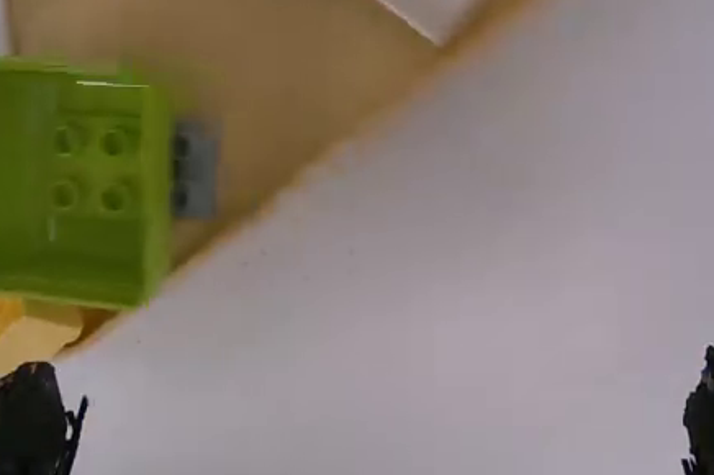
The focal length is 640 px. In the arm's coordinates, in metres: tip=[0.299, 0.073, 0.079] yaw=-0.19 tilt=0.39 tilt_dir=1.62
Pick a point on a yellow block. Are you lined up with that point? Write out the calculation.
Yellow block: pixel (20, 333)
Going straight down, the gripper lands at: (406, 250)
Offset right in the image ≈ -0.112 m
Offset up in the image ≈ -0.021 m
Image right, in the arm's axes = (cos(yaw), sin(yaw)) = (cos(-0.19), sin(-0.19)) = (0.982, -0.189)
Image up, in the arm's axes = (-sin(yaw), cos(yaw)) = (0.189, 0.982)
Move = offset right × image right + offset up × image up = -0.112 × (0.982, -0.189) + (-0.021) × (0.189, 0.982) = (-0.114, 0.001) m
Goal = tip + move = (0.299, 0.073) + (-0.114, 0.001) = (0.185, 0.074) m
Distance to move = √((-0.114)² + 0.001²) = 0.114 m
Lined up (within 0.02 m)? 0.114 ≥ 0.02, so no
